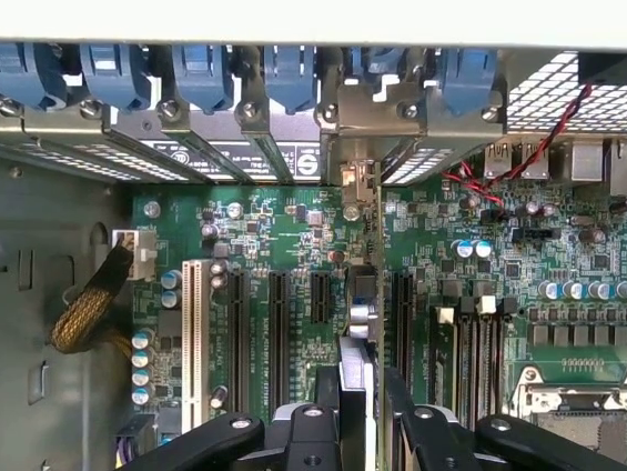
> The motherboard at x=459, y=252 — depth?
214 mm.
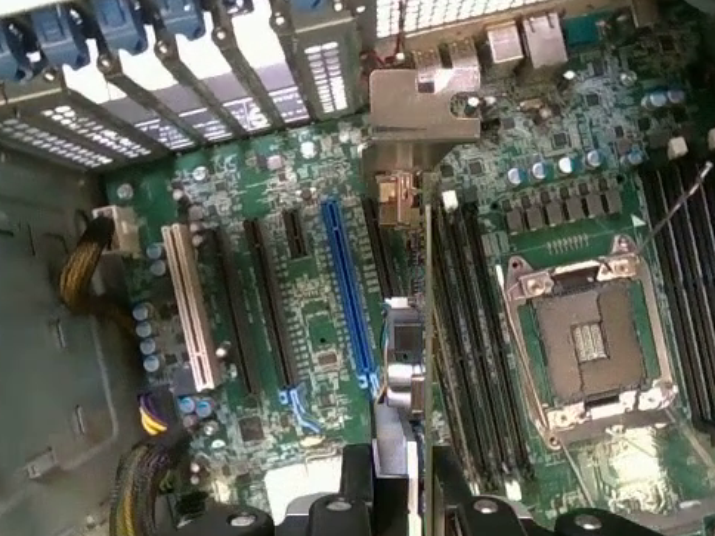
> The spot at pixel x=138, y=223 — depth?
309 mm.
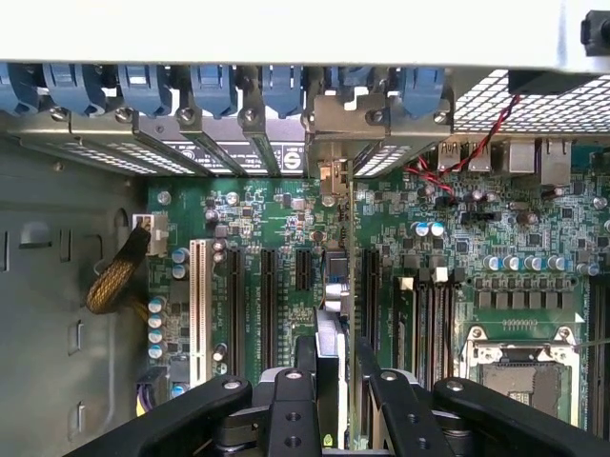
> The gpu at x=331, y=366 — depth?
122 mm.
